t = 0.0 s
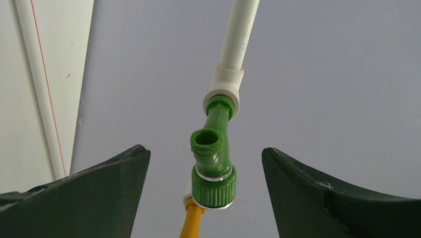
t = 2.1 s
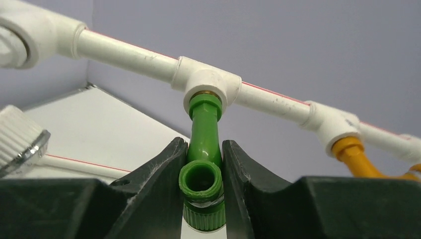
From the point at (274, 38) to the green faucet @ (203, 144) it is 502 millimeters.
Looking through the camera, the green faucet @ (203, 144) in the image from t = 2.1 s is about 129 millimeters away.
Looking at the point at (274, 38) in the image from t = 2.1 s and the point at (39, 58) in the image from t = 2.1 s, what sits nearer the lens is the point at (39, 58) in the image from t = 2.1 s.
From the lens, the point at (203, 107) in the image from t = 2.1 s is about 162 millimeters away.
